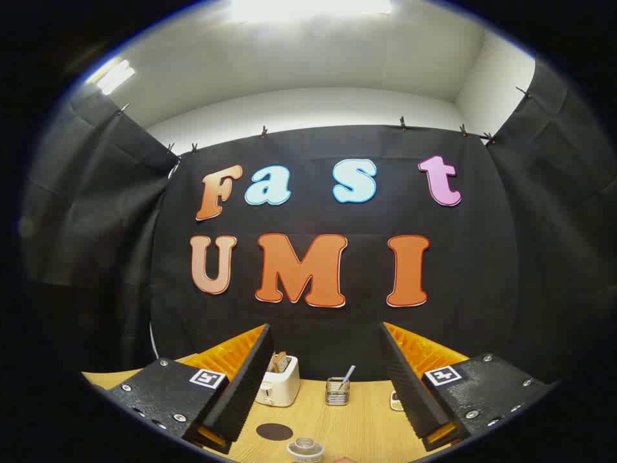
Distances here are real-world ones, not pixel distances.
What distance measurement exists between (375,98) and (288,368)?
2543 mm

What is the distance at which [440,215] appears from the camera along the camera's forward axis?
70.1 centimetres

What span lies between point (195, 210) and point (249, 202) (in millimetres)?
346

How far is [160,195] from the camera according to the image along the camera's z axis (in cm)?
110.4

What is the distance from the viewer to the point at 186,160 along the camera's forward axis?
123.4 centimetres

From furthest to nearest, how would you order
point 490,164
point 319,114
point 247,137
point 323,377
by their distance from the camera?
point 319,114 > point 247,137 > point 490,164 > point 323,377

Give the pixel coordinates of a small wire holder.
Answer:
(337,391)

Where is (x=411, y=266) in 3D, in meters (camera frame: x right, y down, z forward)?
(0.355, 0.138, 0.659)

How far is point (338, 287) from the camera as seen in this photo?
2.260ft

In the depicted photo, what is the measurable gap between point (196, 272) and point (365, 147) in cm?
103.6

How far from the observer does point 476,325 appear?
520 millimetres

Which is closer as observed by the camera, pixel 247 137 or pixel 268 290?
pixel 268 290

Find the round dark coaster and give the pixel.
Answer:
[274, 431]

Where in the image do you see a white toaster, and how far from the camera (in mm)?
(279, 384), 409 mm

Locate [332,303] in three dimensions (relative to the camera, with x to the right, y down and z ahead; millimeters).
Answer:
(79, 282, 676)

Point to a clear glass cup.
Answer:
(304, 449)

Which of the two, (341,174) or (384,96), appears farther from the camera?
(384,96)

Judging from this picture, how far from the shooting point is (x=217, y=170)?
1083mm

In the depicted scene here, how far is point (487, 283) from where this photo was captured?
561mm

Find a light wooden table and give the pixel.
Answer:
(358, 411)

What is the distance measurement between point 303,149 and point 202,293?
91.6 centimetres

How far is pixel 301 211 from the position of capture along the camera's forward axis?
2.720 feet
